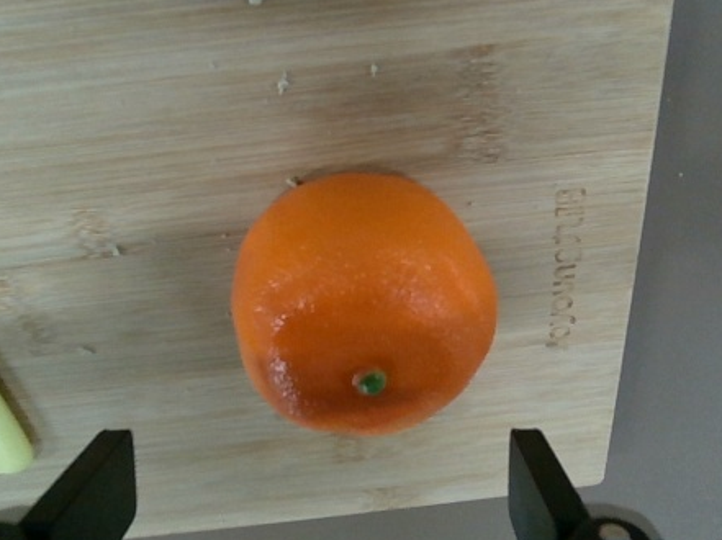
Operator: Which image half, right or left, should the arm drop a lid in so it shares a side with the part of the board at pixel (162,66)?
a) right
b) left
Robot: b)
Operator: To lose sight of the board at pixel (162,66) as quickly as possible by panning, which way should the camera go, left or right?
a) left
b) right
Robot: b)
